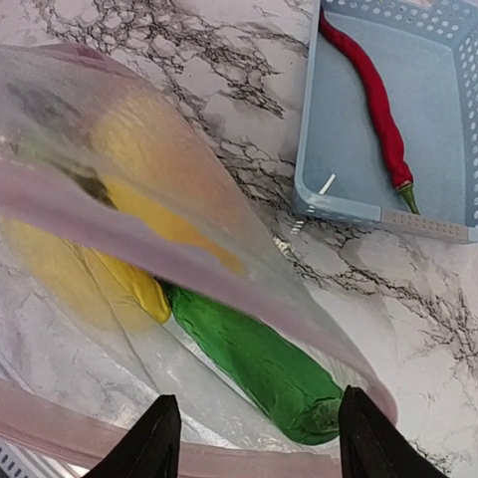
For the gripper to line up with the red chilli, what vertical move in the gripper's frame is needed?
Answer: Up by 3.0 centimeters
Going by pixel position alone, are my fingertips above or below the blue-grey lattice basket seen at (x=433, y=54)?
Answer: Below
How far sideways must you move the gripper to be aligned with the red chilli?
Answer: Right by 13.6 centimeters
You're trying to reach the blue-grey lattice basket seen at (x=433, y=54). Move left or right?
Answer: Right
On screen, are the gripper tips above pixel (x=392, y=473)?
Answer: Yes
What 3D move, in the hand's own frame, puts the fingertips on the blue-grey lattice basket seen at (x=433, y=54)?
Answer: Right by 23.0 centimeters, then up by 13.8 centimeters, then forward by 35.8 centimeters
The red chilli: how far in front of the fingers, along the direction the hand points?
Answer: 25.8 centimeters
